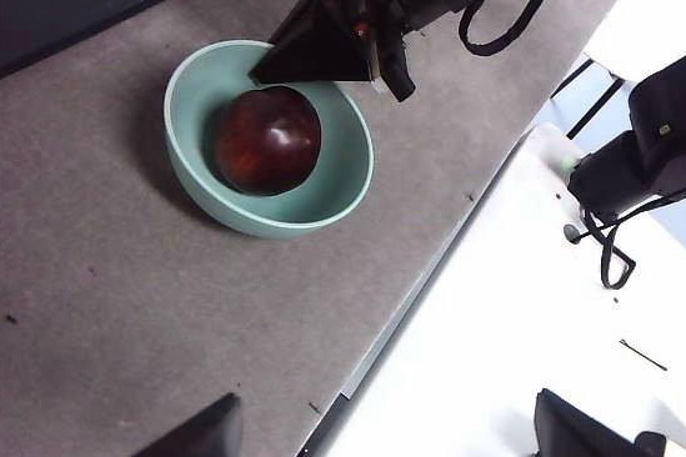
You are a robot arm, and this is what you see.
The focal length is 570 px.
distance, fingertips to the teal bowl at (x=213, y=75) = 10.9 in.
